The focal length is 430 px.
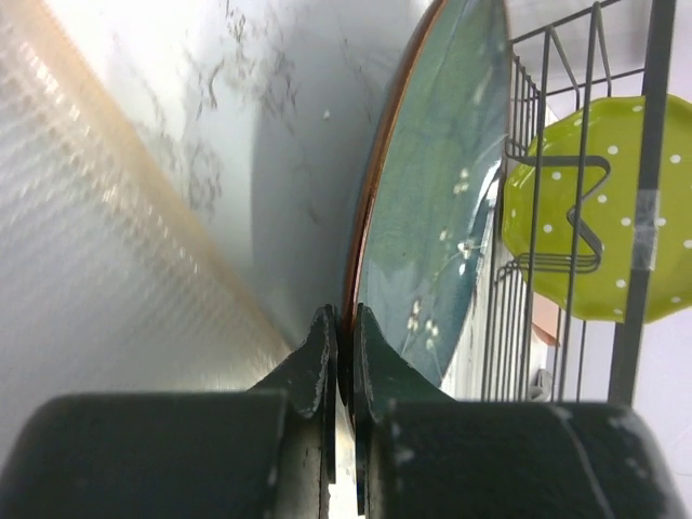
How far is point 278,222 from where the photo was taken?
147 mm

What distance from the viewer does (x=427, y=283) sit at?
22.4 centimetres

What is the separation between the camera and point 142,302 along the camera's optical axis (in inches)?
4.18

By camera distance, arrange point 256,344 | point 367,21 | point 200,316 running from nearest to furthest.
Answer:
point 200,316 < point 256,344 < point 367,21

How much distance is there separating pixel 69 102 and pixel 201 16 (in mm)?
46

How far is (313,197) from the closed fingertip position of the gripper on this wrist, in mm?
47

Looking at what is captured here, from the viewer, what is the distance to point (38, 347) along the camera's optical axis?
0.286ft

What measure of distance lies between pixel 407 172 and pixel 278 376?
0.123 meters

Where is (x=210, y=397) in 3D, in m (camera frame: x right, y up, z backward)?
(-0.012, -0.011, -0.034)

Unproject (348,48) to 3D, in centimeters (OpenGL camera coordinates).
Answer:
(-0.2, 8.7, -17.3)

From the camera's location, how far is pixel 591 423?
1.27 inches

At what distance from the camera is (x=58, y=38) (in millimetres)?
85

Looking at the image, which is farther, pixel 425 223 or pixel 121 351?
pixel 425 223

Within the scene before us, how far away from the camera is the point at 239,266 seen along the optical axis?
13.3cm

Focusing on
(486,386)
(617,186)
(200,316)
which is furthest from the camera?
(486,386)

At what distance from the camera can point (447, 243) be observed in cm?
23.3

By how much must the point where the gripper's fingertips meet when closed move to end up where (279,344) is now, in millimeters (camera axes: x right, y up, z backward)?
(-24, -11, -3)

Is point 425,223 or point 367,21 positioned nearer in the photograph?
point 367,21

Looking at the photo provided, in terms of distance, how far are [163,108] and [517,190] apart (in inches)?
13.82

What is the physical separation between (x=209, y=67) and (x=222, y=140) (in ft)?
0.065

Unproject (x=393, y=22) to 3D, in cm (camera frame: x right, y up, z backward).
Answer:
(1.9, 11.4, -20.1)

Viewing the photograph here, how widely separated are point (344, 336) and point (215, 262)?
0.149 feet

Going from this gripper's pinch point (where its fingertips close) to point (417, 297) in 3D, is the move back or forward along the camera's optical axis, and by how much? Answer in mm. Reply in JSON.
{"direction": "forward", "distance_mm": 69}

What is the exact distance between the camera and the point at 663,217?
0.360 m

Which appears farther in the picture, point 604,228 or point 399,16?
point 604,228

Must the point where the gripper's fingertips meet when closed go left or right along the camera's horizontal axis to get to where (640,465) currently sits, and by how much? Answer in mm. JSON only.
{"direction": "right", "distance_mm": 23}

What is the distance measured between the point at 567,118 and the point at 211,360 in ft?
1.206
